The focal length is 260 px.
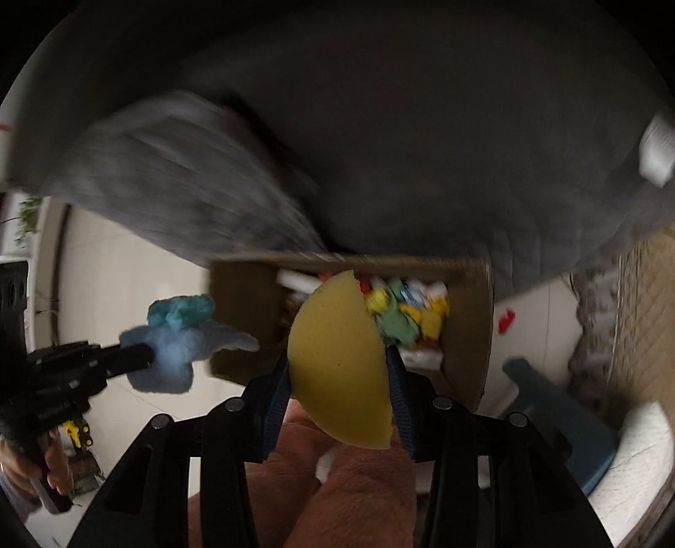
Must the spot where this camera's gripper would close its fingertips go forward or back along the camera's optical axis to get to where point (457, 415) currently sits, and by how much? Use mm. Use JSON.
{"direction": "back", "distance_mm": 62}

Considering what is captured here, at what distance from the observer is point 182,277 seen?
2.746 ft

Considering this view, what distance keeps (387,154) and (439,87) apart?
0.213 ft

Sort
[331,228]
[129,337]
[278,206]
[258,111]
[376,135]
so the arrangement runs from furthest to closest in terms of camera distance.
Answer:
[331,228]
[278,206]
[129,337]
[376,135]
[258,111]

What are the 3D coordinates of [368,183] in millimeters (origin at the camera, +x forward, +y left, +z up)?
(184, -21, 83)

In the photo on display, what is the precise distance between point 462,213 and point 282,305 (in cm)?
45.5

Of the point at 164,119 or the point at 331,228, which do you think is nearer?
the point at 164,119

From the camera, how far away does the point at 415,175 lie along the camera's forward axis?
16.3 centimetres

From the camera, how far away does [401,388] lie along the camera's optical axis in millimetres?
89

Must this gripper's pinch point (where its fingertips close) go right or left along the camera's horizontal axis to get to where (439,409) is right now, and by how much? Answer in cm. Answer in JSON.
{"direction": "right", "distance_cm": 2.9}

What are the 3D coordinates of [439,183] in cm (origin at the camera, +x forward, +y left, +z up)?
(16.8, -7.3, 8.0)

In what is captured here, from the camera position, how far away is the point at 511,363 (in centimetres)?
56.3

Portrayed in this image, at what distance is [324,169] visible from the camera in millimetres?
167

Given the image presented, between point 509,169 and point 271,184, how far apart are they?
16.5cm

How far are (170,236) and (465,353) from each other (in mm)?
485

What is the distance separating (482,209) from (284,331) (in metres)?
0.494

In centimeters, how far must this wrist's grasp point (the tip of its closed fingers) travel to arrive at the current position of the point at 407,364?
41.6

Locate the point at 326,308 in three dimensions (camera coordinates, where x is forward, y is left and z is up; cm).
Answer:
(12.2, 0.6, -0.8)

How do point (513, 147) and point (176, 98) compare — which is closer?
point (176, 98)

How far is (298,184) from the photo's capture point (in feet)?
0.619

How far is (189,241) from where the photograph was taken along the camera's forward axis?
0.359 meters

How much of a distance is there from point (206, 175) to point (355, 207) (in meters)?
0.136

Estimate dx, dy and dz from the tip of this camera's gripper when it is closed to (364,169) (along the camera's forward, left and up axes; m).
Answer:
(0.034, -0.016, 0.120)

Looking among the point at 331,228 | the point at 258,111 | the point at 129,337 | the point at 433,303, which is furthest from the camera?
the point at 433,303

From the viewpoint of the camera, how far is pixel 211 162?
5.79 inches

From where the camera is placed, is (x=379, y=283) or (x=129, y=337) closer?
(x=129, y=337)

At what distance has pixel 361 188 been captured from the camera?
0.194m
